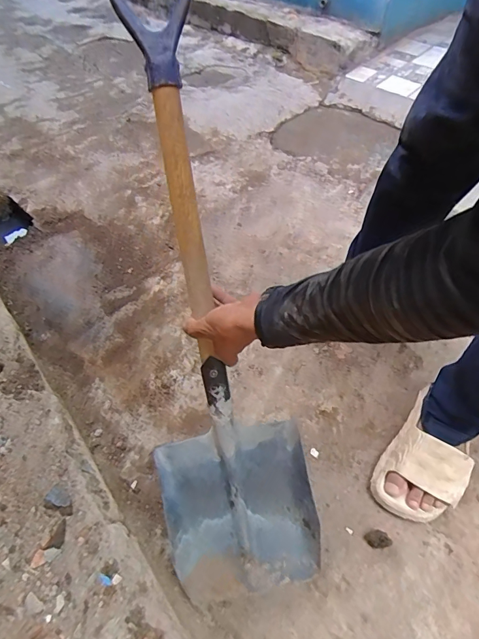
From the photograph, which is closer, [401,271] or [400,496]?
[401,271]

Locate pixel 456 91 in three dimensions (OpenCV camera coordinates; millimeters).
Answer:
(289, -306, 513)

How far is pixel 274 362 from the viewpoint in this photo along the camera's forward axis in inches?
34.45

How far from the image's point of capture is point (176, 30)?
434mm

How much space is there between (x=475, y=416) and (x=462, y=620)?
29.8cm

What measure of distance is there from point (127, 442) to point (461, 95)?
784 millimetres

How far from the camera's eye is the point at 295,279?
106.0 centimetres

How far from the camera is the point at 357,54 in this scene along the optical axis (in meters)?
1.640

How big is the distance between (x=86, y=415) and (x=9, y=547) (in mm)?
266

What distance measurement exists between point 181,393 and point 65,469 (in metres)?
0.280

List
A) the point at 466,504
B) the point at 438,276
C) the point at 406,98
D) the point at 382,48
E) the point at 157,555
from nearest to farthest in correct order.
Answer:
the point at 438,276
the point at 157,555
the point at 466,504
the point at 406,98
the point at 382,48

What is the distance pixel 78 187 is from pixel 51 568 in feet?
3.709

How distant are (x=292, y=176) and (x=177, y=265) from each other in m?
0.594

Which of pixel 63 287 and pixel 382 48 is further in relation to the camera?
pixel 382 48

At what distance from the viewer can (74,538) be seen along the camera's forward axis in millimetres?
541

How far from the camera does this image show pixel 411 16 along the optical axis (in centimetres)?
170.5

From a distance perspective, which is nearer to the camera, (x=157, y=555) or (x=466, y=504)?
(x=157, y=555)

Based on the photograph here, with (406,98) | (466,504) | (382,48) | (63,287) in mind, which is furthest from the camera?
(382,48)

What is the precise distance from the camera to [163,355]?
2.872 ft

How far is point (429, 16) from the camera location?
1781 millimetres

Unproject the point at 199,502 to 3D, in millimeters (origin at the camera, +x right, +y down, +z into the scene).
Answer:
(-64, 285, 607)

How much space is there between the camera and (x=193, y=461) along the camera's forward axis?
1.995 feet

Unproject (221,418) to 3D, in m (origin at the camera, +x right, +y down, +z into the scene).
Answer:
(-0.028, 0.146, 0.574)
